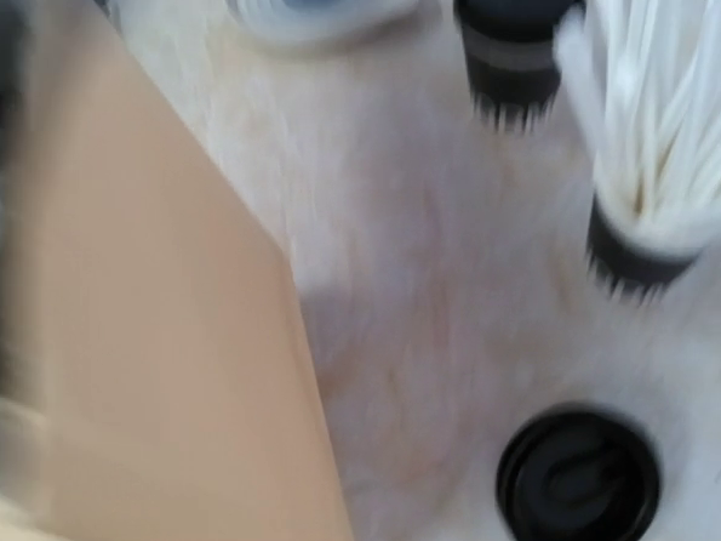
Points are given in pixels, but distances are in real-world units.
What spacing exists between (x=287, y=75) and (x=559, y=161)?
0.247m

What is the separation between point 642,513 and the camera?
311 millimetres

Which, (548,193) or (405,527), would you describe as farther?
(548,193)

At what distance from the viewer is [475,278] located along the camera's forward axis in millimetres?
427

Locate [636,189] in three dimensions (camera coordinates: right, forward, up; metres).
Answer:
(0.160, 0.339, 0.046)

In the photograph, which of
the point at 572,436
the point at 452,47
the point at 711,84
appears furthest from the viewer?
the point at 452,47

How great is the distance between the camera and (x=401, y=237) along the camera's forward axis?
44.9 cm

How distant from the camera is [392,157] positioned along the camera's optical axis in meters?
0.481

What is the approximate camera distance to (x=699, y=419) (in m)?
0.364

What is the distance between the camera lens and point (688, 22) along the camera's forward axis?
0.915 ft

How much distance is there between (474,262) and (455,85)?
0.166 meters

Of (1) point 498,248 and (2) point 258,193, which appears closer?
(1) point 498,248

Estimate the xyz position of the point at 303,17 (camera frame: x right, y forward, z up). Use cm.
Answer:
(-5.3, 55.4, 23.7)

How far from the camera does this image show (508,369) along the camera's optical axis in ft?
1.301

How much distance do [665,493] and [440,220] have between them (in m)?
0.240

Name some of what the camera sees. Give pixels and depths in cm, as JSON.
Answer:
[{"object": "round black lid", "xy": [578, 478], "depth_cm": 32.5}]

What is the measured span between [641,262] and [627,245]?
0.016m

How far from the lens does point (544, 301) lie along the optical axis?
0.413 meters
